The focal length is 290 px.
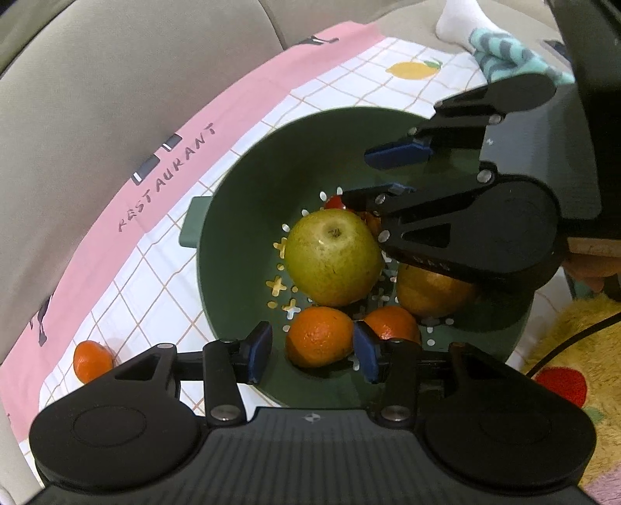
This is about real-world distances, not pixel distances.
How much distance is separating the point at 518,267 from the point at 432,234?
4.4 centimetres

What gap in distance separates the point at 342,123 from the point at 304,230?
0.278ft

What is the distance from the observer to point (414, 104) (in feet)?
0.914

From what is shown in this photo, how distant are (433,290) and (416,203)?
6.1 centimetres

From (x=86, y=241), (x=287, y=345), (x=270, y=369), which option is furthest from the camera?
(x=86, y=241)

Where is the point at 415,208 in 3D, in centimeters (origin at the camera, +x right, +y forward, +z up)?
(4.9, 12.9, 2.4)

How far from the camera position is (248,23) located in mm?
311

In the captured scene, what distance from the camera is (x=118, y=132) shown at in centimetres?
28.3

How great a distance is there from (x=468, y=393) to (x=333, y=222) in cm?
11.9

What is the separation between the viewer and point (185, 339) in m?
0.218

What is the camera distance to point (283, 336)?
0.635 feet

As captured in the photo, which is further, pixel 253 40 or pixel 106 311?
pixel 253 40

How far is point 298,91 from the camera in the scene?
11.93 inches

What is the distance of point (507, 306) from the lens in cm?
13.9

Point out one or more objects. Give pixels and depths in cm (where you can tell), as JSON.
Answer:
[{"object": "teal striped cloth", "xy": [516, 58], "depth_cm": 19.2}, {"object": "green colander bowl", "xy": [241, 182], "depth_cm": 17.5}, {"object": "orange", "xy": [320, 340], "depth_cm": 16.3}, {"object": "yellow-green apple", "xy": [333, 256], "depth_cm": 15.8}, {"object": "small red fruit", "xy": [333, 202]}]

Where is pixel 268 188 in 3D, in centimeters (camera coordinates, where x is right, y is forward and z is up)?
(-3.1, 19.8, 4.9)

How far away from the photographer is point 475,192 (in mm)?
105
